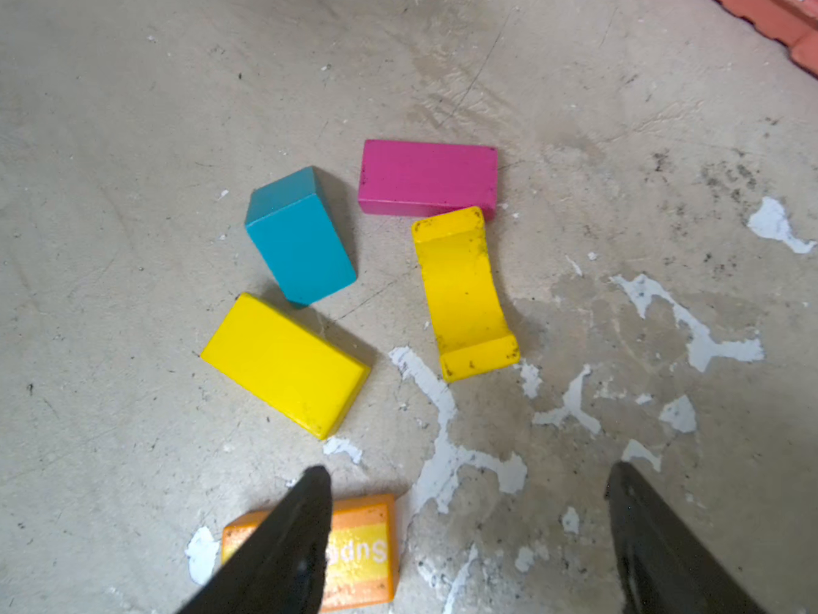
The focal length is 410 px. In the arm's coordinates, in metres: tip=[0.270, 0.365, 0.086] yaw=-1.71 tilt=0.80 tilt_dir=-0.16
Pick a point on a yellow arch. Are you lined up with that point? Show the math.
Yellow arch: pixel (464, 293)
Spot straight below the gripper: (458, 455)
Offset right in the picture ≈ 0.002 m
Offset up in the picture ≈ 0.058 m
Picture right, in the arm's axes = (cos(yaw), sin(yaw)) = (cos(-1.71), sin(-1.71)) = (-0.139, -0.990)
Picture up, in the arm's axes = (-sin(yaw), cos(yaw)) = (0.990, -0.139)
Move = offset right × picture right + offset up × picture up = 0.002 × (-0.139, -0.990) + 0.058 × (0.990, -0.139) = (0.057, -0.010) m
New position = tip + move = (0.270, 0.365) + (0.057, -0.010) = (0.327, 0.355) m
Length of the move = √(0.057² + (-0.010)²) = 0.058 m
Lined up (within 0.02 m)? 0.058 ≥ 0.02, so no
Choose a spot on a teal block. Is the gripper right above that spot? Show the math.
Teal block: pixel (297, 236)
Spot straight below the gripper: (458, 455)
Offset right in the picture ≈ -0.065 m
Offset up in the picture ≈ 0.078 m
Picture right, in the arm's axes = (cos(yaw), sin(yaw)) = (cos(-1.71), sin(-1.71)) = (-0.139, -0.990)
Picture up, in the arm's axes = (-sin(yaw), cos(yaw)) = (0.990, -0.139)
Move = offset right × picture right + offset up × picture up = -0.065 × (-0.139, -0.990) + 0.078 × (0.990, -0.139) = (0.086, 0.054) m
New position = tip + move = (0.270, 0.365) + (0.086, 0.054) = (0.356, 0.419) m
Length of the move = √(0.086² + 0.054²) = 0.102 m
Lined up (within 0.02 m)? 0.102 ≥ 0.02, so no
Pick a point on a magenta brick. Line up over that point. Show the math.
Magenta brick: pixel (427, 176)
Spot straight below the gripper: (458, 455)
Offset right in the picture ≈ -0.015 m
Offset up in the picture ≈ 0.106 m
Picture right, in the arm's axes = (cos(yaw), sin(yaw)) = (cos(-1.71), sin(-1.71)) = (-0.139, -0.990)
Picture up, in the arm's axes = (-sin(yaw), cos(yaw)) = (0.990, -0.139)
Move = offset right × picture right + offset up × picture up = -0.015 × (-0.139, -0.990) + 0.106 × (0.990, -0.139) = (0.107, 0.000) m
New position = tip + move = (0.270, 0.365) + (0.107, 0.000) = (0.377, 0.365) m
Length of the move = √(0.107² + 0.000²) = 0.107 m
Lined up to begin with (within 0.02 m)? 0.107 ≥ 0.02, so no
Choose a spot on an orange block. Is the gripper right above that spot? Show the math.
Orange block: pixel (358, 551)
Spot straight below the gripper: (458, 455)
Offset right in the picture ≈ -0.035 m
Offset up in the picture ≈ -0.027 m
Picture right, in the arm's axes = (cos(yaw), sin(yaw)) = (cos(-1.71), sin(-1.71)) = (-0.139, -0.990)
Picture up, in the arm's axes = (-sin(yaw), cos(yaw)) = (0.990, -0.139)
Move = offset right × picture right + offset up × picture up = -0.035 × (-0.139, -0.990) + (-0.027) × (0.990, -0.139) = (-0.022, 0.038) m
New position = tip + move = (0.270, 0.365) + (-0.022, 0.038) = (0.248, 0.403) m
Length of the move = √((-0.022)² + 0.038²) = 0.044 m
Lined up (within 0.02 m)? 0.044 ≥ 0.02, so no
